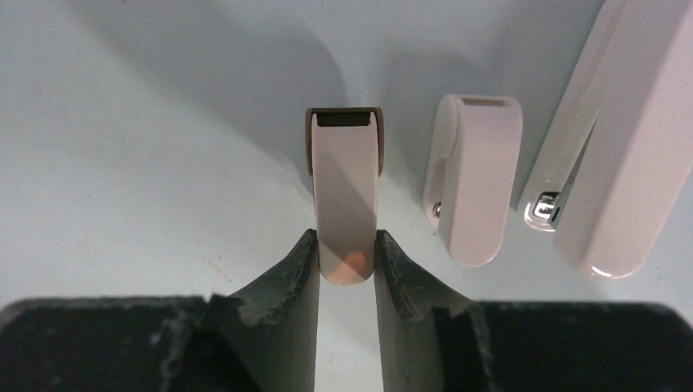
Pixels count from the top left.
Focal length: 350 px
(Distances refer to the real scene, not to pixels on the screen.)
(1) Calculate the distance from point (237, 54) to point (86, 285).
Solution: 161 millimetres
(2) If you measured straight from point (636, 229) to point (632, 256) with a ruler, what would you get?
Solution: 12 millimetres
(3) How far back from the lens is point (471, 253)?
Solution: 140 millimetres
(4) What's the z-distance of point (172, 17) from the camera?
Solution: 135 millimetres
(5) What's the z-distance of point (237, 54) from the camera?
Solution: 142 millimetres
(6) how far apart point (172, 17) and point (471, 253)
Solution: 150 millimetres
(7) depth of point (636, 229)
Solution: 124 millimetres
